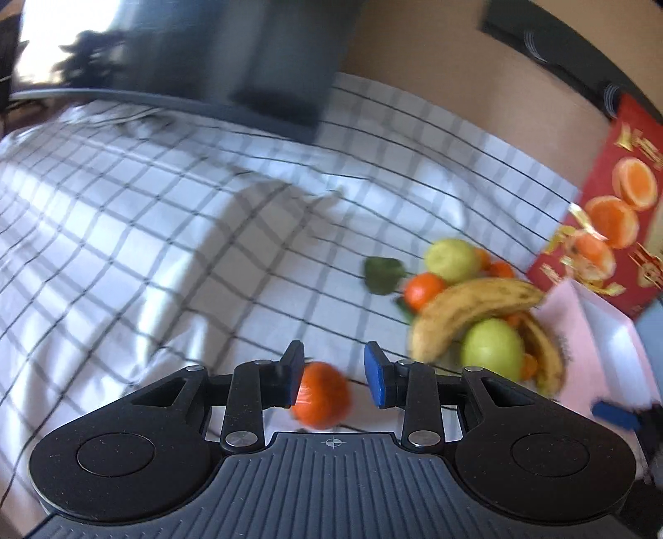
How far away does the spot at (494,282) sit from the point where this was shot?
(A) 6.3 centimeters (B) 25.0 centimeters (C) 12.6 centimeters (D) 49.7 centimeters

B

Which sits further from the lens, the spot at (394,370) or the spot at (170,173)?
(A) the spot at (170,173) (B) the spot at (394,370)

A

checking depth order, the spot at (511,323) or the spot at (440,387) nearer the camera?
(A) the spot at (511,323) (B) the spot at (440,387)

B

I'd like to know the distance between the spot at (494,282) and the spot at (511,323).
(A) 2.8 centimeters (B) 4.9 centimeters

B

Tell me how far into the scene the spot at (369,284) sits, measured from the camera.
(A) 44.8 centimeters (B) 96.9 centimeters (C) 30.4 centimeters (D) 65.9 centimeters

C

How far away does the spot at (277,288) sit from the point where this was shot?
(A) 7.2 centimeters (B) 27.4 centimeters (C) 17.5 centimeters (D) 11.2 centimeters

B

